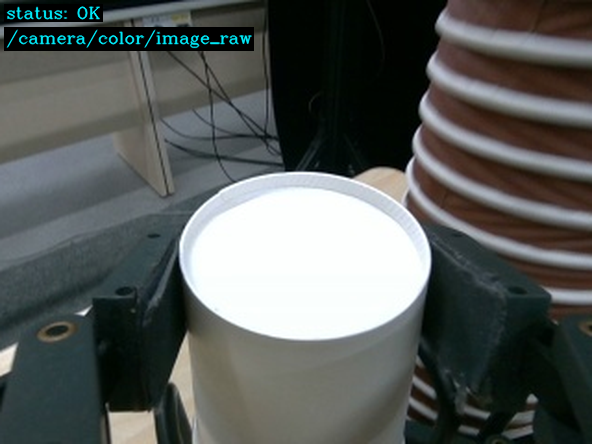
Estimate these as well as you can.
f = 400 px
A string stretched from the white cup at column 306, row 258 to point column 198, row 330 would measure 1.1 inches.
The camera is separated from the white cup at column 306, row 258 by 3.5 inches.
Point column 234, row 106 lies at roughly 63.3 inches from the camera.
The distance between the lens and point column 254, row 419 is 3.2 inches.
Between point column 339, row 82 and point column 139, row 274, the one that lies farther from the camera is point column 339, row 82.
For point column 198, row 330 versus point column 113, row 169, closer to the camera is point column 198, row 330.
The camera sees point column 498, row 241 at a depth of 5.1 inches.
